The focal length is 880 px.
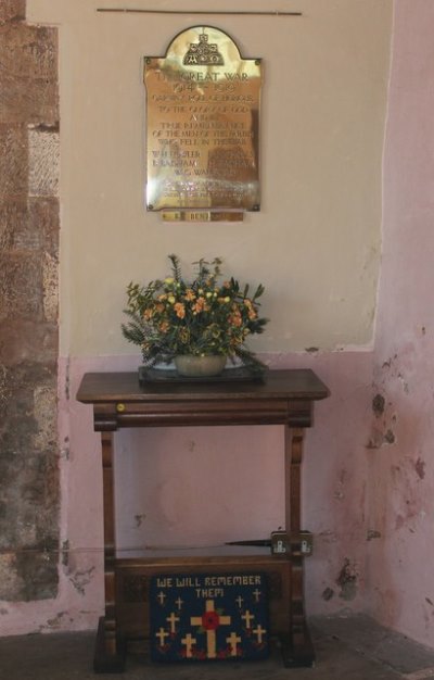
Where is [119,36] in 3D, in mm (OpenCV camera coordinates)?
(-346, -1080, 3129)

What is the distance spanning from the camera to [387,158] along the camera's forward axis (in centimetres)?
324

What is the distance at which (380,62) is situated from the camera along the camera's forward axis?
3.21m

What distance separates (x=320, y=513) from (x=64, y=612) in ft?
3.39

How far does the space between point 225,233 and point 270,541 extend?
3.85 feet

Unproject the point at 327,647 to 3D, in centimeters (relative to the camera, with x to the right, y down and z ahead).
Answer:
(39, 110, 314)

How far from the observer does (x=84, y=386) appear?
9.66ft

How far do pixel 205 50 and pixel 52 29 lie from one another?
547mm

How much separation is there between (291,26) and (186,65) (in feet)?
1.34

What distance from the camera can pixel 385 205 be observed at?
10.7 feet

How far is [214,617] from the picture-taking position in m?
3.04

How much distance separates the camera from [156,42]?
3.14 m

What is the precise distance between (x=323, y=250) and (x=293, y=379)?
0.54 metres

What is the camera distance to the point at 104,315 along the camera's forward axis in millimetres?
3215

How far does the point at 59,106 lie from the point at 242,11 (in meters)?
0.74

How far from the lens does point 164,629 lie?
303 cm

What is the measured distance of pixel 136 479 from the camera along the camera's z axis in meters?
3.30

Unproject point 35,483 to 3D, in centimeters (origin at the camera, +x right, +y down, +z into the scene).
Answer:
(-67, 53, 325)
